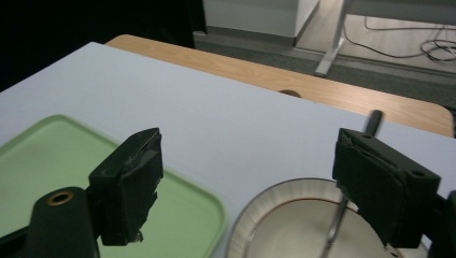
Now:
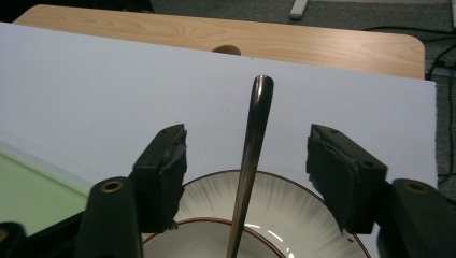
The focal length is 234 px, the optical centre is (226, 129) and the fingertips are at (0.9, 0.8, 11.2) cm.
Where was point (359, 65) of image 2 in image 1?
[400, 120]
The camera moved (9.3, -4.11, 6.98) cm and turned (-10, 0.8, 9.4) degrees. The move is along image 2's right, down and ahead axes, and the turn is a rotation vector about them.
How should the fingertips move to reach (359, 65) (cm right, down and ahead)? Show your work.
In image 1: (400, 120)
Lens distortion: small
Without the rotation = (400, 120) rotated by (10, -0.8, -9.4) degrees = (393, 50)
Disparity in x = 393 − 359 = 34 px
Pixels from centre = 393 − 226 = 167 px
Depth = (focal length × move right − pixels from centre × move ahead) ÷ disparity = (234 × 9.3 − 167 × 6.98) ÷ 34 = (2176.2 − 1165.66) ÷ 34 = 1010.54 ÷ 34 = 29.7 cm
Right of the camera ≈ 17.0 cm
Down from the camera ≈ -8.3 cm
Offset = (right, down, depth) − fingertips = (17.0, -8.3, 29.7) − (0.9, 0.8, 11.2) = (16.1, -9.1, 18.5) cm
Is that point where the fingertips would close? no
